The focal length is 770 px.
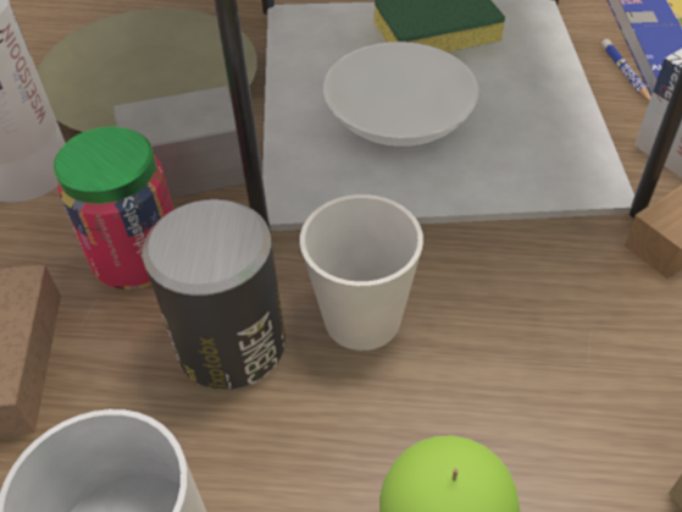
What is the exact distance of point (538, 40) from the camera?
2.485 ft

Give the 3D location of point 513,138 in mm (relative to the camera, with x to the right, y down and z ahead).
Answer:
(150, -102, 662)

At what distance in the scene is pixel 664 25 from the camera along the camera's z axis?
0.749 metres

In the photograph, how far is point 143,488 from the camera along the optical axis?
46.7 cm

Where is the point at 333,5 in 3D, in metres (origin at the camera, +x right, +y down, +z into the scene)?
(-0.007, -0.261, 0.806)

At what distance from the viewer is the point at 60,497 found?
44.5cm

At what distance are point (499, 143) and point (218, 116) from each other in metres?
0.237

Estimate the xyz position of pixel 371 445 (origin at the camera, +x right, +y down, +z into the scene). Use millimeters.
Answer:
(20, 120, 484)

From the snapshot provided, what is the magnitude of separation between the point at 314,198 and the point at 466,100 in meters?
0.163

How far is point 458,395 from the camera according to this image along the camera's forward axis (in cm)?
50.5

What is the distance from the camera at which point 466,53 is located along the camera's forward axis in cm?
74.6

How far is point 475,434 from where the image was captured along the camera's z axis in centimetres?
48.6

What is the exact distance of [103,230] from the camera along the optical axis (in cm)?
51.9

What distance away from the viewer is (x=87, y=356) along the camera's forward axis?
0.536m
